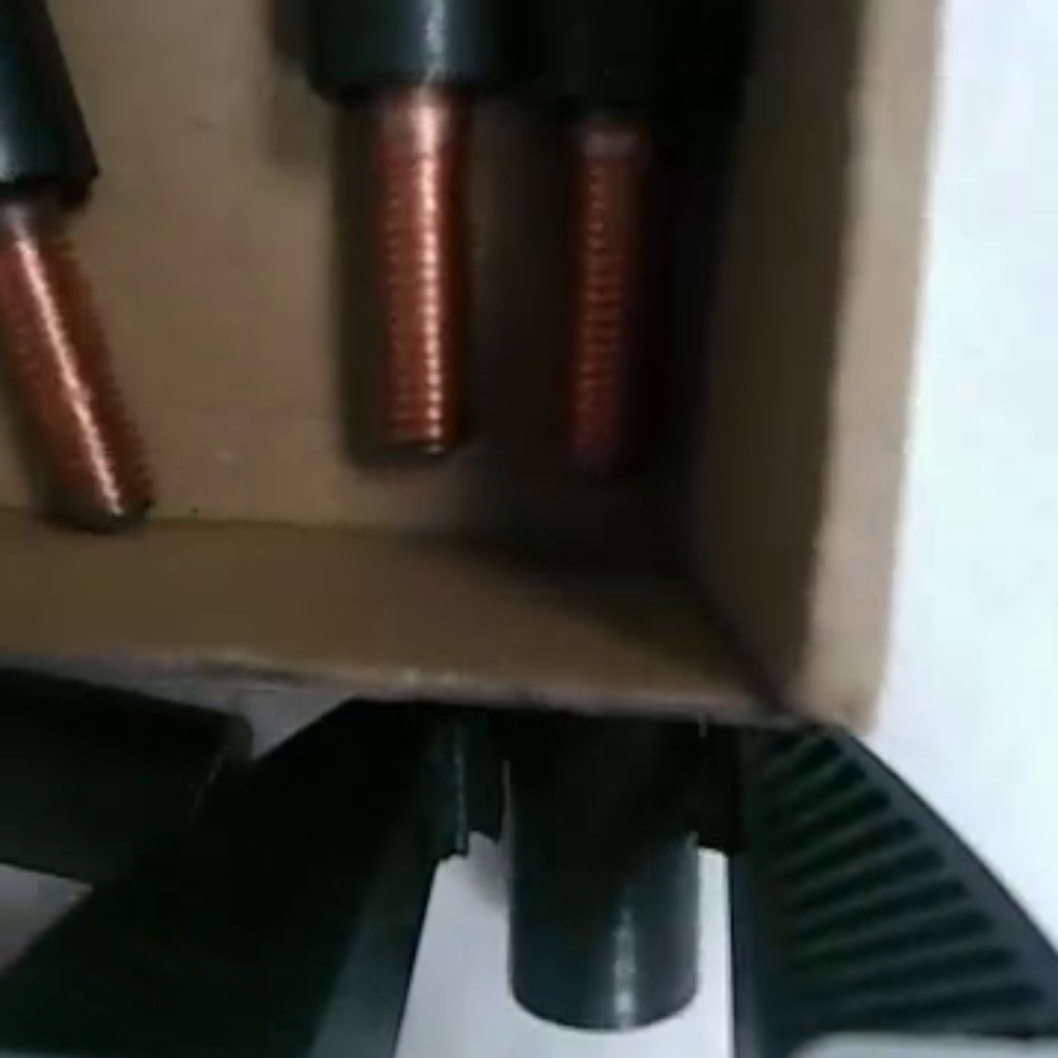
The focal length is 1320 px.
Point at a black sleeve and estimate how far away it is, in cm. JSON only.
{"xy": [602, 926], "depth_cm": 11.8}
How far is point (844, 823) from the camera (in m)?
0.105
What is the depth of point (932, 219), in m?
0.117
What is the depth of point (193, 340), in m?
0.122
